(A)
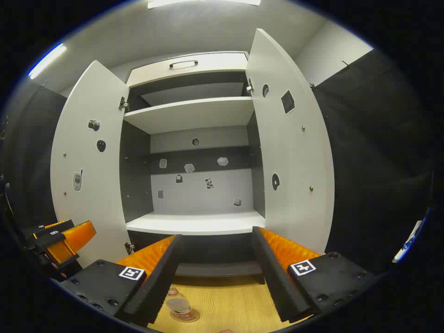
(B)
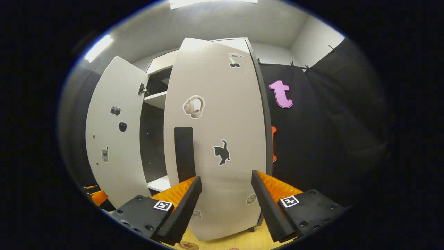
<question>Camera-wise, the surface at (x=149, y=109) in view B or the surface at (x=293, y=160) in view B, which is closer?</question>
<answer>the surface at (x=149, y=109) in view B</answer>
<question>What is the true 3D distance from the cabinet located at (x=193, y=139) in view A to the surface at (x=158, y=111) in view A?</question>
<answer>about 31.6 cm</answer>
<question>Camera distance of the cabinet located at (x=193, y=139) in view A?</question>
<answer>about 78.4 cm</answer>
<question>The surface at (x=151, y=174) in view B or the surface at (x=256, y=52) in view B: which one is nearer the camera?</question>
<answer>the surface at (x=151, y=174) in view B</answer>
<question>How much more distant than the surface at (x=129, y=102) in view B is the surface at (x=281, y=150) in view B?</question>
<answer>about 39.9 cm</answer>
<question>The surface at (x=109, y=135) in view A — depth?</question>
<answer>about 39.1 cm</answer>
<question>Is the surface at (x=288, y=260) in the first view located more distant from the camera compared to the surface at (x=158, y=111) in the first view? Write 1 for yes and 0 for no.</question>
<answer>0</answer>
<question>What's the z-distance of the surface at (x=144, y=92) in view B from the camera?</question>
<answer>about 43.5 cm</answer>
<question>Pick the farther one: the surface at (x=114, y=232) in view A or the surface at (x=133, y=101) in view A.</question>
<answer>the surface at (x=133, y=101) in view A</answer>
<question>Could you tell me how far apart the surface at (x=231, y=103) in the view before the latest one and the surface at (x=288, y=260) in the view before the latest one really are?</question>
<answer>about 53.2 cm</answer>
